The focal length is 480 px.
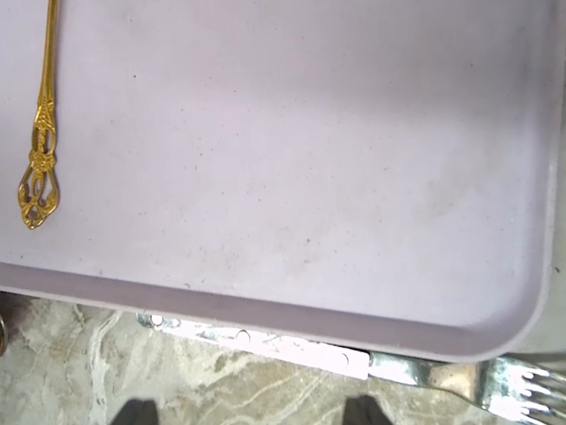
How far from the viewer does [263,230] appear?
23.0 centimetres

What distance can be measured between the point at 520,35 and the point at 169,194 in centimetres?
17.0

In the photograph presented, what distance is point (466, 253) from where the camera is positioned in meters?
0.213

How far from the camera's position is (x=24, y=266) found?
0.263m

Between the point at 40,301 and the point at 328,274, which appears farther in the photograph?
the point at 40,301

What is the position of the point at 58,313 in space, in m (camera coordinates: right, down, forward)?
(-0.126, 0.051, 0.267)

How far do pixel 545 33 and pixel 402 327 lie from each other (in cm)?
12.9

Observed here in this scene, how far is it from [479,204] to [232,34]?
0.427ft

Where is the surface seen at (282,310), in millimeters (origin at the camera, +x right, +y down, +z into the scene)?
(-1, 41, 234)

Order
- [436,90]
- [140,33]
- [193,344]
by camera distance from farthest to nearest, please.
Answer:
[193,344] > [140,33] > [436,90]

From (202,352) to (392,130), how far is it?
0.139 meters

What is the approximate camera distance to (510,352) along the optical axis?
8.62 inches

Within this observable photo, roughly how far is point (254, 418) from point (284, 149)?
0.125 m

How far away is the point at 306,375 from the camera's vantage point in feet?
0.789

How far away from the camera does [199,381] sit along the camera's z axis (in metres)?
0.253

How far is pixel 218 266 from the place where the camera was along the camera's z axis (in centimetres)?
23.8

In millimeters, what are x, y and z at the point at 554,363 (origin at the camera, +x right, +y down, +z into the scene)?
(112, 57, 215)

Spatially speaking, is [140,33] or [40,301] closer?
[140,33]

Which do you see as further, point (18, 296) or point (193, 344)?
point (18, 296)

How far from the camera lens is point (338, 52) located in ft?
0.687

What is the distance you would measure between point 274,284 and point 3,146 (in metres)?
0.166

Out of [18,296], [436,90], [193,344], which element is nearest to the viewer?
[436,90]

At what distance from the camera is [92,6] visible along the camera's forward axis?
230 millimetres
